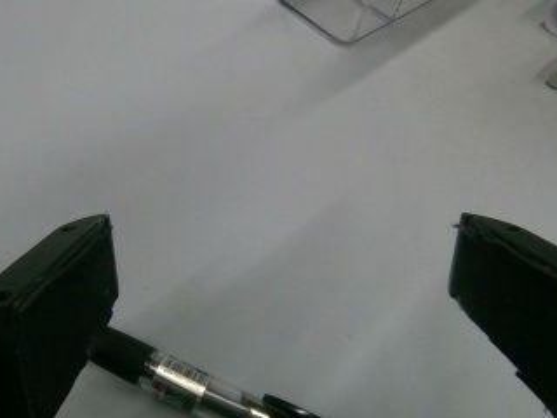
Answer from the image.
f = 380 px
pixel (86, 204) or the black pen at (180, 377) farther away ... Pixel (86, 204).
pixel (502, 136) range from camera ... 7.7 inches.
pixel (394, 260) distance from viewpoint ... 5.9 inches.
camera-to-pixel (552, 303) distance ... 2.8 inches.
